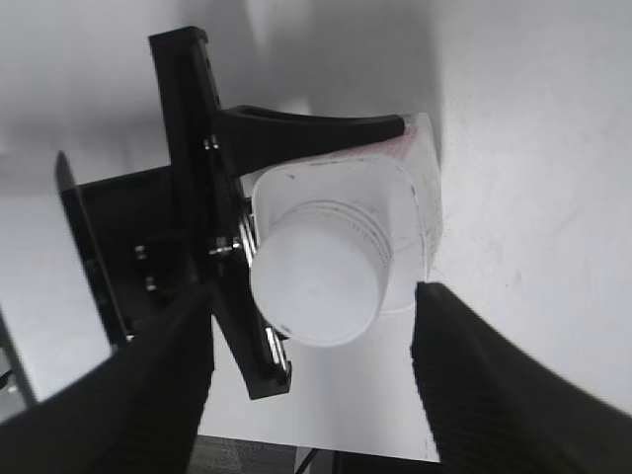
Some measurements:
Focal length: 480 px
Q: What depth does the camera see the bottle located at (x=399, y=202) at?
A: approx. 16.1 cm
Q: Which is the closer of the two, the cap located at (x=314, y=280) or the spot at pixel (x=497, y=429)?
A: the spot at pixel (x=497, y=429)
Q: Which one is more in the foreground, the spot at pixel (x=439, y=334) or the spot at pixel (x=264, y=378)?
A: the spot at pixel (x=439, y=334)
